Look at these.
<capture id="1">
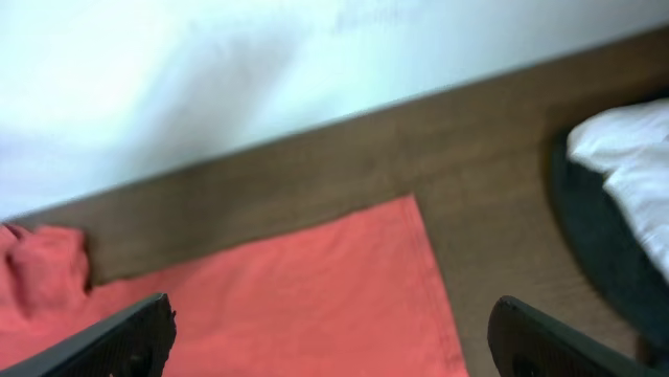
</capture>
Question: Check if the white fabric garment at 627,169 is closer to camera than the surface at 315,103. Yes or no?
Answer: Yes.

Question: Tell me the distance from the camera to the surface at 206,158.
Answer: Approx. 458 millimeters.

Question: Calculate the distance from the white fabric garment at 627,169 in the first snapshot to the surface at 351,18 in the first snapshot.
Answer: Approx. 276 millimeters.

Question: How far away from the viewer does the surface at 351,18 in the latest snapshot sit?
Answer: Approx. 295 millimeters.

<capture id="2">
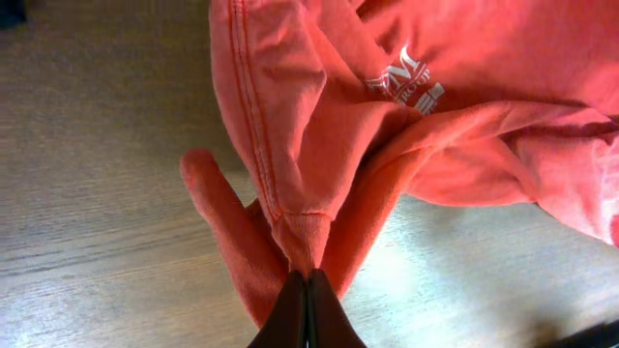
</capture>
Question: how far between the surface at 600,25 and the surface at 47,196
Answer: Approx. 484 millimeters.

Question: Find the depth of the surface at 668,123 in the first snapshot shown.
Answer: Approx. 290 millimeters.

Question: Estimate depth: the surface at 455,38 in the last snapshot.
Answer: Approx. 259 millimeters.

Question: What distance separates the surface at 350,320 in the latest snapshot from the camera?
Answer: Approx. 331 millimeters.

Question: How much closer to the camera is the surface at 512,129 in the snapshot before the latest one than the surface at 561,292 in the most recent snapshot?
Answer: 88 millimeters.

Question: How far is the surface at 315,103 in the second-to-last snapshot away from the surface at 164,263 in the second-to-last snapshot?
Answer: Approx. 269 millimeters.

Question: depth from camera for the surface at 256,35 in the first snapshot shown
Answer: Approx. 298 millimeters.

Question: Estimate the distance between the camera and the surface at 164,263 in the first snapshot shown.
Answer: Approx. 416 millimeters.

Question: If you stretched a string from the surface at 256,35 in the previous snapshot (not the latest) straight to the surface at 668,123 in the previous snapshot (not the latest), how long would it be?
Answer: Approx. 365 millimeters.

